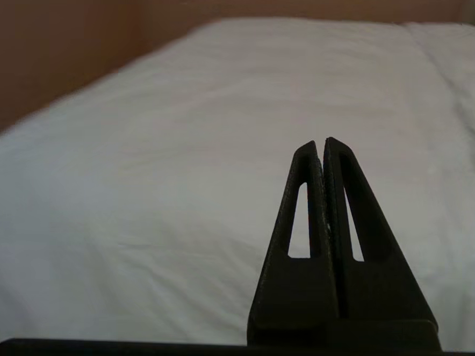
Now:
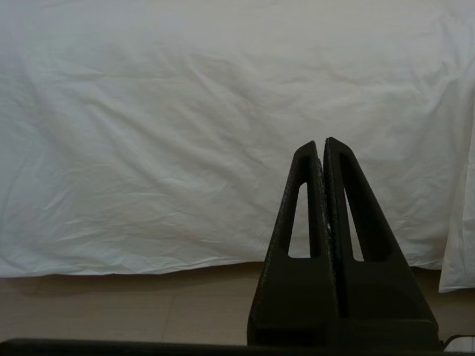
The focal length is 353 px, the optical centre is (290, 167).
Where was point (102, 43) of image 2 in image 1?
[156, 220]
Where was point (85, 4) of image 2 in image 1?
[146, 180]
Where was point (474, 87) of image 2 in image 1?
[468, 288]
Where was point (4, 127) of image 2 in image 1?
[70, 279]
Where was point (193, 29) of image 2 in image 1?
[229, 215]
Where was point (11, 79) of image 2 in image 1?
[81, 243]
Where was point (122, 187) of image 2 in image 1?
[156, 335]
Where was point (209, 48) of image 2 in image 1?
[241, 233]
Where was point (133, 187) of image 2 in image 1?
[166, 336]
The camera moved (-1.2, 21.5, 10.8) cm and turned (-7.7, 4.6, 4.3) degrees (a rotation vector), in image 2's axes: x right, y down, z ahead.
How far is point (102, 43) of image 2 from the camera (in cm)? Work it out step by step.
Same point in image 1: (156, 220)
Lens distortion: small
Corrected for the turn = (156, 220) rotated by (7.7, -4.6, -4.3) degrees = (127, 184)
Shift in y = 184 - 43 = 141 px
Pixels from centre = 184 - 167 = 17 px
Depth = (focal length · move down - pixels from centre · move ahead) / shift = (353 · 21.5 - 17 · 10.8) / 141 = (7589.5 - 183.6) / 141 = 7405.9 / 141 = 52.5 cm
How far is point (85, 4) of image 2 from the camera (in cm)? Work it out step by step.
Same point in image 1: (146, 180)
Lens distortion: small
Corrected for the turn = (146, 180) rotated by (7.7, -4.6, -4.3) degrees = (111, 144)
Shift in y = 144 - 4 = 140 px
Pixels from centre = 144 - 167 = -23 px
Depth = (focal length · move down - pixels from centre · move ahead) / shift = (353 · 21.5 - (-23) · 10.8) / 140 = (7589.5 - (-248.4)) / 140 = 7837.9 / 140 = 56.0 cm
